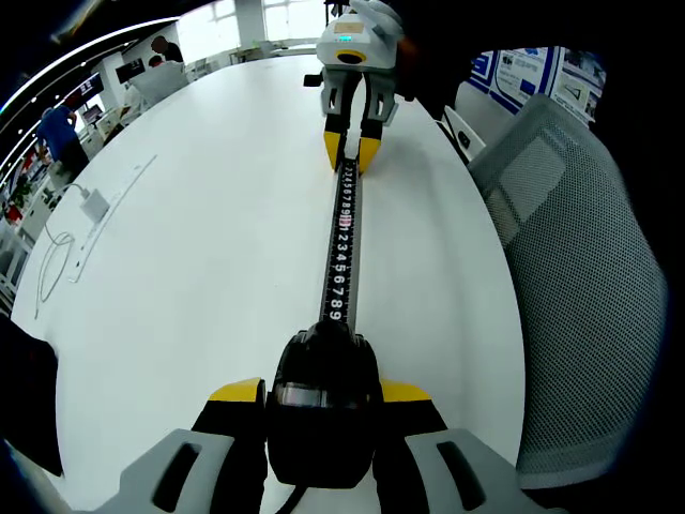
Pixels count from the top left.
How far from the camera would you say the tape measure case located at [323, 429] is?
It's roughly 6.5 centimeters from the lens.
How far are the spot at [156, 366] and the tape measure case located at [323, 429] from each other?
17.4 centimeters or so.
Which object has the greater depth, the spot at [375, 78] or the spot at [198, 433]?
The spot at [375, 78] sits farther back.
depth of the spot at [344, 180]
Maybe 24.0 centimeters.
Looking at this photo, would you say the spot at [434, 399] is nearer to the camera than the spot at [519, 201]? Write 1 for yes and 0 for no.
1
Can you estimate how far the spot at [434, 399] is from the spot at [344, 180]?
About 23.1 centimeters.
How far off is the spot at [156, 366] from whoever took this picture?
The depth is 14.6 centimeters.
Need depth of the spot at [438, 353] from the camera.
Somewhere near 15.9 centimeters.
